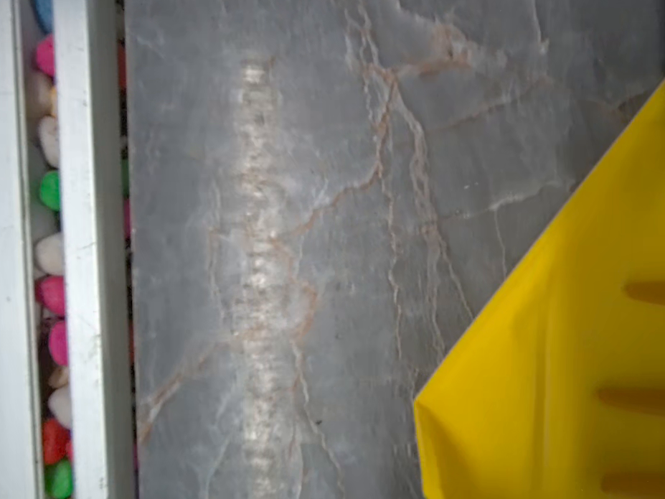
The difference in camera distance, point (15, 268) minus point (416, 16), is 24mm.
Relative to the camera, point (427, 375) sits at a depth of 123mm.
The distance separating point (416, 16) and point (300, 472) is roughly 114mm.
Looking through the camera, point (250, 223) is about 132mm away.
The estimated depth of point (300, 472) from the camera is 130mm.
